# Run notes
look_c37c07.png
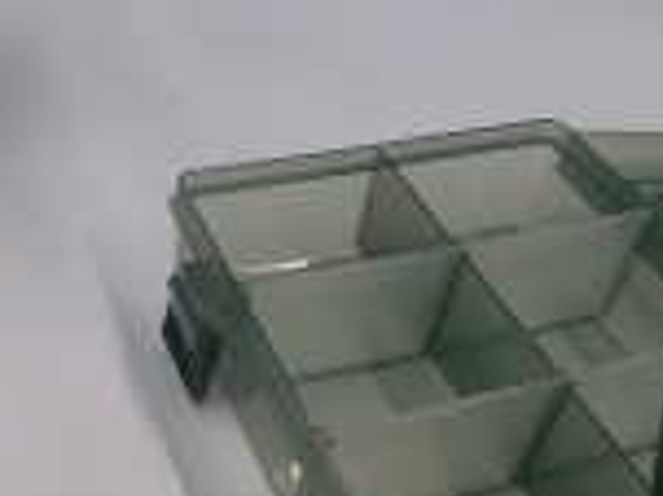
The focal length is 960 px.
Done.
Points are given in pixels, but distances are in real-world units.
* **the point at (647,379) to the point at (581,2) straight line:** 290 millimetres
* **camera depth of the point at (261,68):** 400 millimetres
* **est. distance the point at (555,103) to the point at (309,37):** 106 millimetres
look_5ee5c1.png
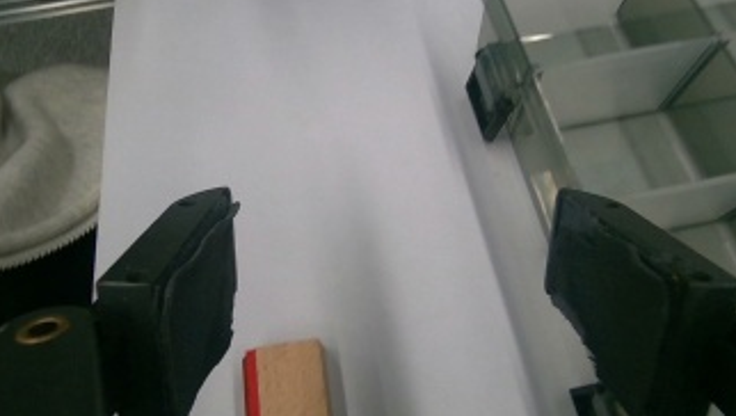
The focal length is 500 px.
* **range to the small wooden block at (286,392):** 149 millimetres
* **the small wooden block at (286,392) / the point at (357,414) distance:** 27 millimetres
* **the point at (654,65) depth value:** 169 millimetres
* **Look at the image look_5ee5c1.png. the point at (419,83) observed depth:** 210 millimetres
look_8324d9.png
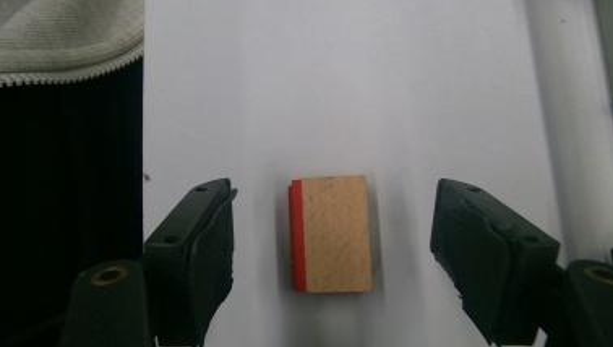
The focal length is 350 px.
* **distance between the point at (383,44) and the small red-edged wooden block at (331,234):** 73 millimetres
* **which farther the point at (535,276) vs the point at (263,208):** the point at (263,208)
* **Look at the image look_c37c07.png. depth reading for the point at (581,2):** 490 millimetres
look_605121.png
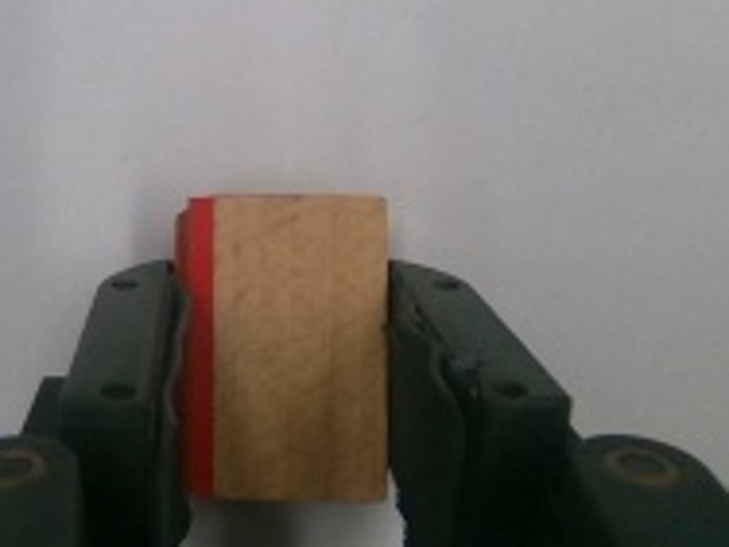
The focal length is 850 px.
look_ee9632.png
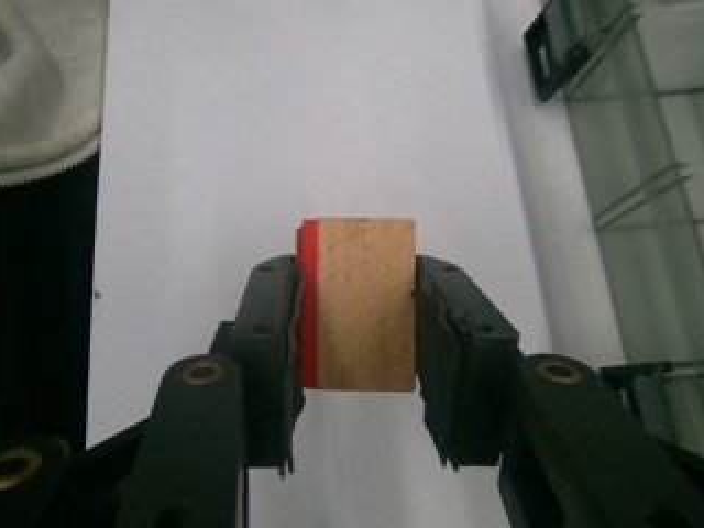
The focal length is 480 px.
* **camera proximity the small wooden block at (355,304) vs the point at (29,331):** the small wooden block at (355,304)
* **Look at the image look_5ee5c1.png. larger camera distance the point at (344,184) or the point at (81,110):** the point at (81,110)
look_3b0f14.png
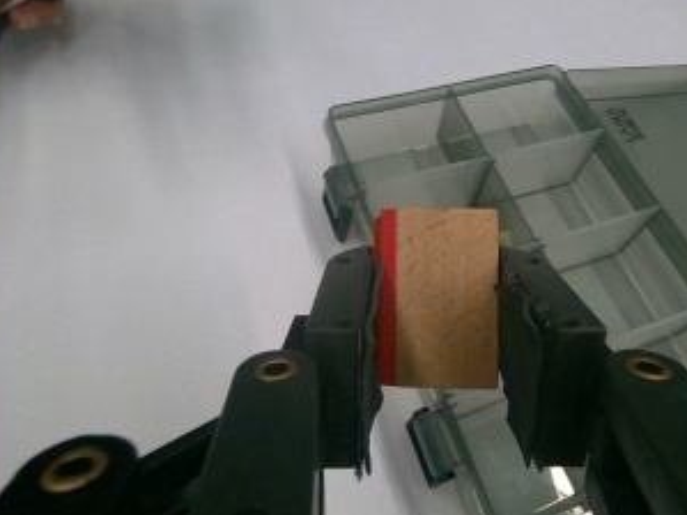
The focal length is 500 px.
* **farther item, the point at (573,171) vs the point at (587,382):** the point at (573,171)
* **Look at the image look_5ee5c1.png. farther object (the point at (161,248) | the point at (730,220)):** the point at (730,220)
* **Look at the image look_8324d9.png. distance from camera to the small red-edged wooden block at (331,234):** 107 millimetres
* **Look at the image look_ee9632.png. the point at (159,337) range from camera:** 147 millimetres
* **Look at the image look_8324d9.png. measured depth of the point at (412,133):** 125 millimetres
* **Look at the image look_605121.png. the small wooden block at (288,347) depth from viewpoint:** 82 millimetres
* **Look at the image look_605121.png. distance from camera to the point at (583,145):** 119 millimetres
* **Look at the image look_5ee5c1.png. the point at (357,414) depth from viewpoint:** 162 millimetres
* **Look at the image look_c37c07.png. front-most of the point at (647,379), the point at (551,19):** the point at (647,379)
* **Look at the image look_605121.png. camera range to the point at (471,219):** 117 millimetres
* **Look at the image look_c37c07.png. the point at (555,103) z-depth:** 412 millimetres
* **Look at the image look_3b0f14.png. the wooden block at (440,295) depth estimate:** 81 millimetres
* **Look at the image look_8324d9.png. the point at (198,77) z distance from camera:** 136 millimetres
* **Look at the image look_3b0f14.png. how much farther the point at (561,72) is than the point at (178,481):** 188 millimetres
